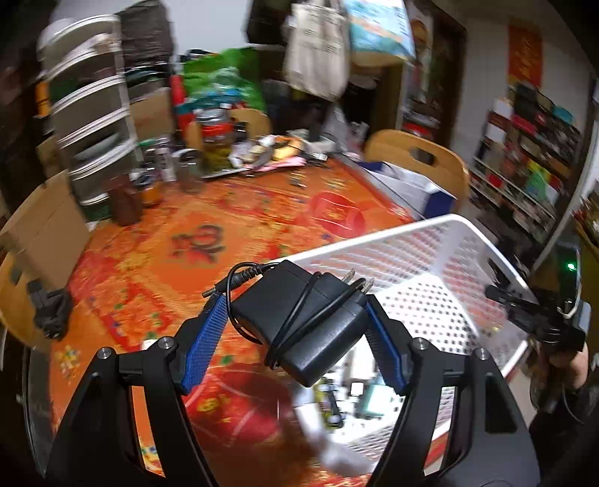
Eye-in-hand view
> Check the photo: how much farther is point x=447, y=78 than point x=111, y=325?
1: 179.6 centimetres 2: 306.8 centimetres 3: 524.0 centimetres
1
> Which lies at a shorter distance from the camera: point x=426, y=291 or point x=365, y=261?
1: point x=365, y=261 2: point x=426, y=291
1
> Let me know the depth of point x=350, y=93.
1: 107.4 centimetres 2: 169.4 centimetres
1
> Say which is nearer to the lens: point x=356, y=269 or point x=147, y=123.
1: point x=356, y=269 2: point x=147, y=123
1
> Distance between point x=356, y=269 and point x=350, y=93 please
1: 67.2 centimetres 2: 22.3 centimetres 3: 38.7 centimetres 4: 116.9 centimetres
4
